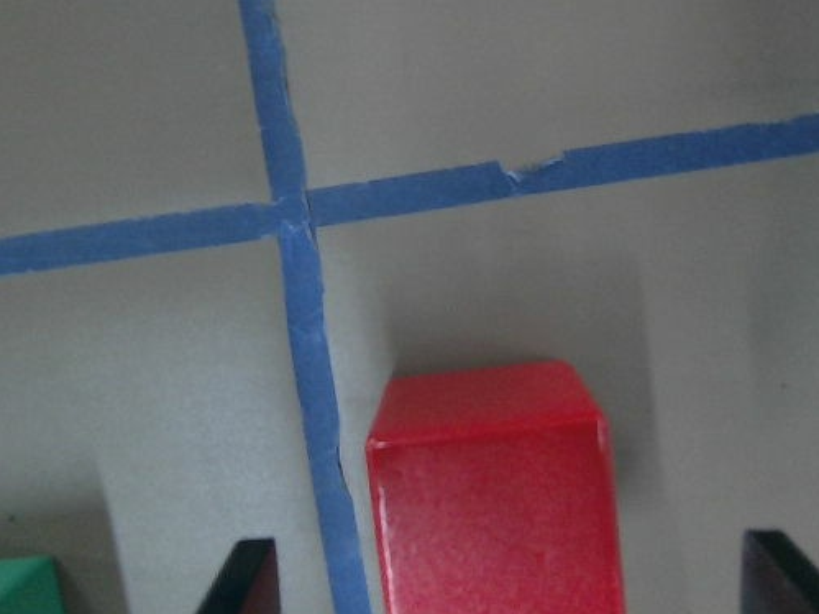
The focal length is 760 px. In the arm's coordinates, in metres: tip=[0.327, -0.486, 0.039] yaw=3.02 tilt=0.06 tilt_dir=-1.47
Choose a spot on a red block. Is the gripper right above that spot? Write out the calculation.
Red block: pixel (489, 465)
Going straight down, the gripper lands at: (504, 550)
Error right in the image ≈ -0.002 m
Error up in the image ≈ 0.020 m
Image right, in the arm's axes = (cos(yaw), sin(yaw)) = (cos(3.02), sin(3.02)) = (-0.993, 0.121)
Image up, in the arm's axes = (-sin(yaw), cos(yaw)) = (-0.121, -0.993)
Move = error right × image right + error up × image up = -0.002 × (-0.993, 0.121) + 0.020 × (-0.121, -0.993) = (0.000, -0.020) m
New position = tip + move = (0.327, -0.486) + (0.000, -0.020) = (0.327, -0.506) m
Length of the move = √(0.000² + (-0.020)²) = 0.02000 m
Lined up (within 0.02 m)? 0.02000 ≥ 0.02, so no
